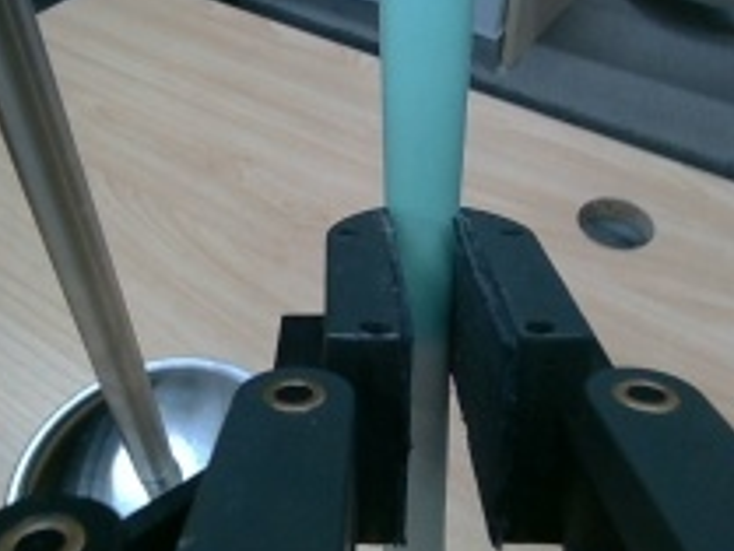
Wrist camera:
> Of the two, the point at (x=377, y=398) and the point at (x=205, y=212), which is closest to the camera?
The point at (x=377, y=398).
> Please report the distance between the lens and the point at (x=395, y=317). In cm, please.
About 7.9 cm.
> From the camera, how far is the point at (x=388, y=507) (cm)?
About 8.3 cm.
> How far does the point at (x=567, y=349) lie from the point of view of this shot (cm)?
About 7.6 cm.
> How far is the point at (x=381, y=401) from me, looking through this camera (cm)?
About 7.9 cm.
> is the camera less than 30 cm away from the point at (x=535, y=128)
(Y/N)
N.
